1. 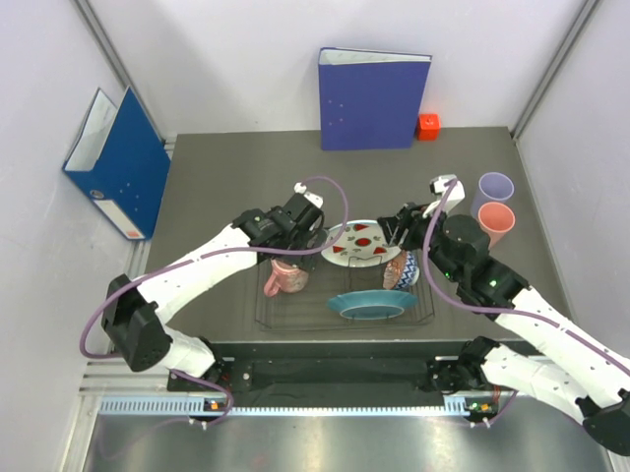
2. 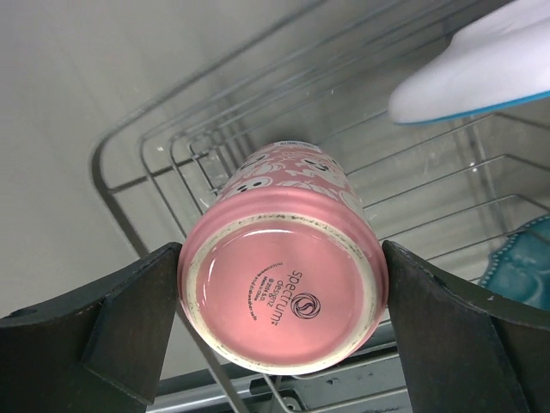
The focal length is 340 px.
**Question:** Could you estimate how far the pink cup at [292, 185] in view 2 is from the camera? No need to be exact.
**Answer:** Roughly 13 cm.

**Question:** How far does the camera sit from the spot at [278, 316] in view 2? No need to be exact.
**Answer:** Roughly 14 cm.

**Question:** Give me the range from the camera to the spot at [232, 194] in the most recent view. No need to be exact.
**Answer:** Roughly 13 cm.

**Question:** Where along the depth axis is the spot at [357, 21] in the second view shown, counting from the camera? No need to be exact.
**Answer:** Roughly 23 cm.

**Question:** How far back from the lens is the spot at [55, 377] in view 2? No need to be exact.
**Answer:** Roughly 7 cm.

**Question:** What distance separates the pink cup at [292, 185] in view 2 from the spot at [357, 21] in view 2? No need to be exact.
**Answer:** Roughly 17 cm.

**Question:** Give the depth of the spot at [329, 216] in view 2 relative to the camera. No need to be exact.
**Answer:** Roughly 12 cm.

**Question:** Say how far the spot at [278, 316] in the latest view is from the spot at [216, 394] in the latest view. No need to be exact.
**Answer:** Roughly 29 cm.

